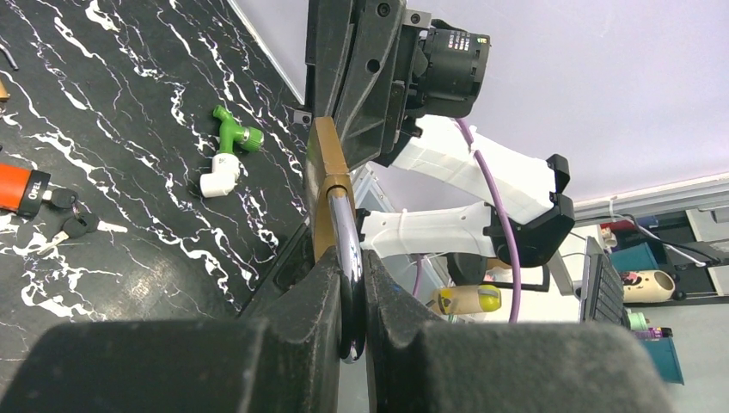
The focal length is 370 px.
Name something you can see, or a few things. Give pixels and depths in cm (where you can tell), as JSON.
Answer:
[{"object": "black round motor housing", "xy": [455, 52], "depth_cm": 29.8}, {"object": "small orange padlock", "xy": [15, 188]}]

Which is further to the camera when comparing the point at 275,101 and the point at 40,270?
the point at 275,101

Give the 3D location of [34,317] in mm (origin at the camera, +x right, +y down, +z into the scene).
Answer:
(-327, 109, 372)

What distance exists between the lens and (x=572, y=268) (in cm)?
85.0

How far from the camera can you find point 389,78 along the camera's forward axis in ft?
0.784

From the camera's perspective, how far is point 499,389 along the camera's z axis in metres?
0.030

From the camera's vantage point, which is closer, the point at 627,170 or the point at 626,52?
the point at 626,52

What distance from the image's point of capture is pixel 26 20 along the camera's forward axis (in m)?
0.420

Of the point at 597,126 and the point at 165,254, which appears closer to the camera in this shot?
the point at 165,254

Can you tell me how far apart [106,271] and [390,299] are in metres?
0.456

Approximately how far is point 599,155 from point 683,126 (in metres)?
0.121

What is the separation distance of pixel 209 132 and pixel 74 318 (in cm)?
30.9

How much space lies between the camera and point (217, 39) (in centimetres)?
62.8

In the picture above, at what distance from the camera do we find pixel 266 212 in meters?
0.633

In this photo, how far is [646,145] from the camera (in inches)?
24.95

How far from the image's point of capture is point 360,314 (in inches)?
4.32

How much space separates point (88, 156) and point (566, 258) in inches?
35.91

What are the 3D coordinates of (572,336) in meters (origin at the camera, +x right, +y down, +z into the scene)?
(0.019, 0.011, 0.032)
